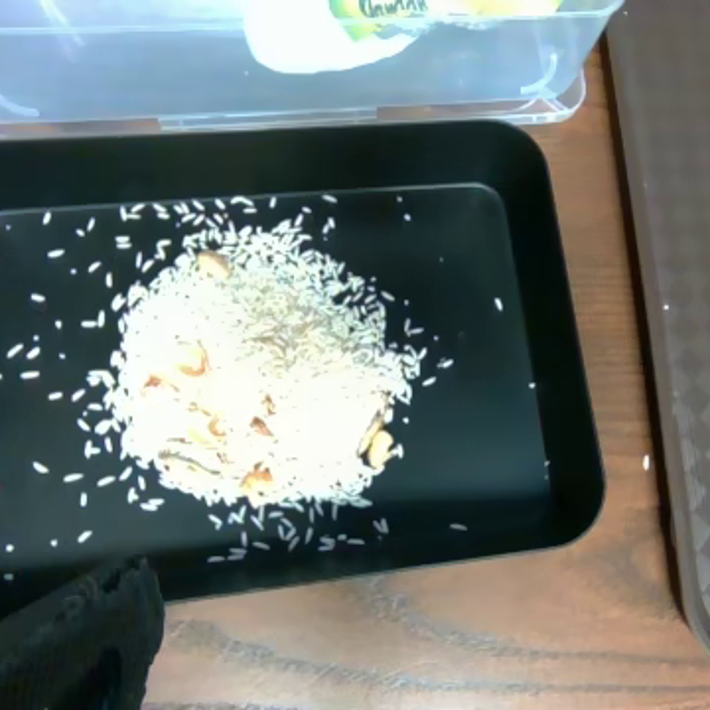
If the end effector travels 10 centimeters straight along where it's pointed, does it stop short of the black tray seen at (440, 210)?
Yes.

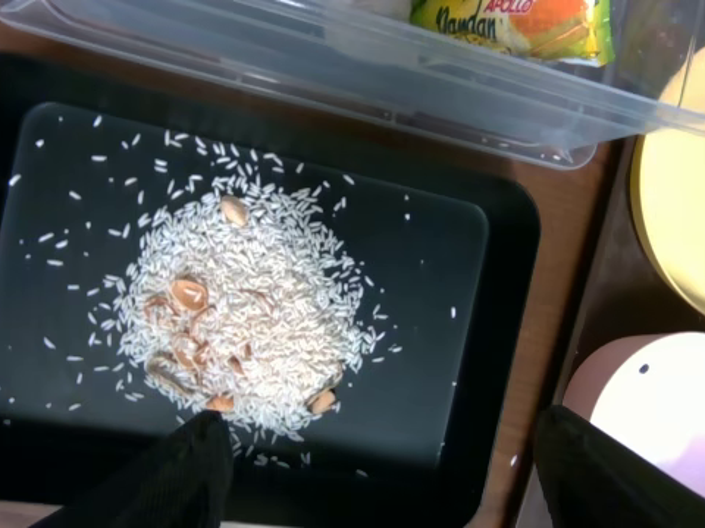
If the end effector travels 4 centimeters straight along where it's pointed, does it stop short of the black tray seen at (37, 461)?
Yes.

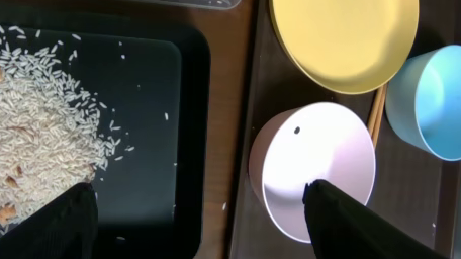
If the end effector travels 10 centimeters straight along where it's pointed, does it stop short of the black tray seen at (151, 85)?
Yes.

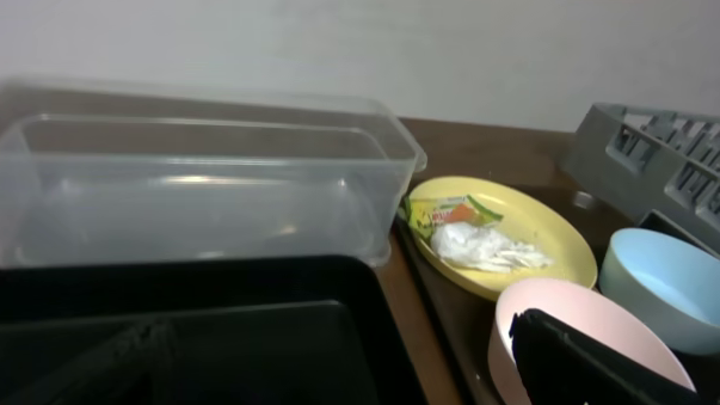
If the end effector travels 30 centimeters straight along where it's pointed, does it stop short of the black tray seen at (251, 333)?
No.

